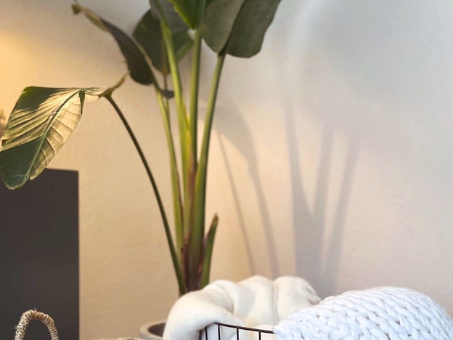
**Question:** How far is the green plant stem at (203, 164) from me, looking through this camera? Use feet. Roughly is fine. Reply in plain English.
**Answer:** 7 feet or so.

**Question:** Find the depth of the folded blanket in wire basket at (252, 314). Use feet. Roughly is fine. Reply in plain English.
**Answer:** I'd estimate 6 feet.

